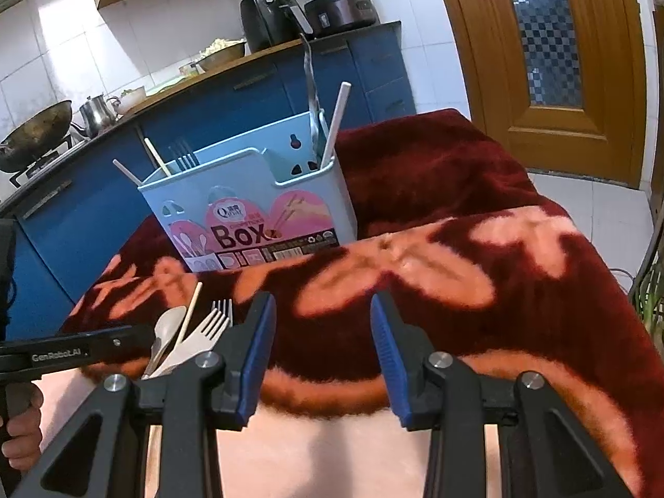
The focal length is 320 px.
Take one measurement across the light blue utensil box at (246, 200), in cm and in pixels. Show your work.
Real size: about 12.7 cm
Edges: (226, 139), (267, 261)
Apparent size = sqrt((267 - 226)^2 + (261 - 139)^2) = 129 px
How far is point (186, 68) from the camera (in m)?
1.105
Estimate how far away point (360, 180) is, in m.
0.368
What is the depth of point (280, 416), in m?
0.152
